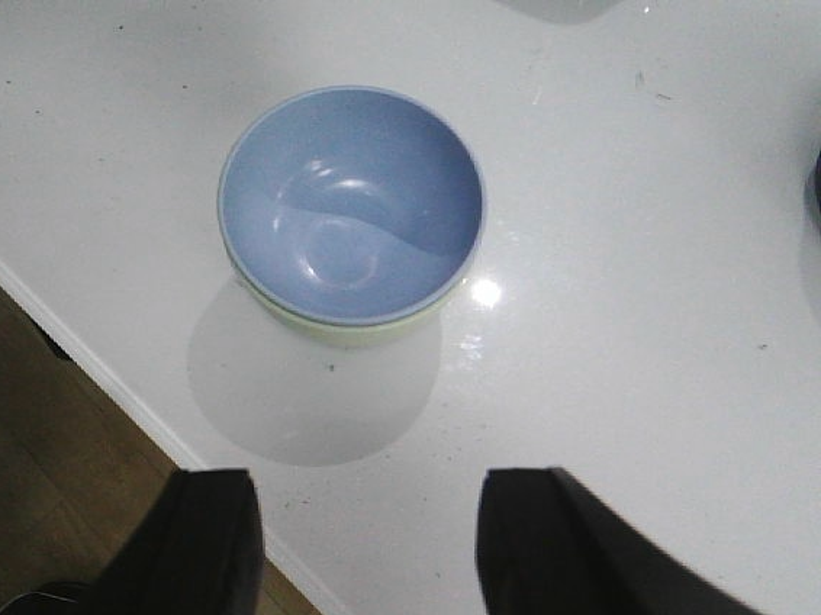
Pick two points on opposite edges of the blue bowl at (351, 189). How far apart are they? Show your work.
Actual size ≈ 13.1 cm
Edges: (219, 207), (482, 207)
Size in the image = 482 - 219 = 263 px
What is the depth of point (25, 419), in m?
1.124
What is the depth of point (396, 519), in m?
0.355
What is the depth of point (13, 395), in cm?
114.3
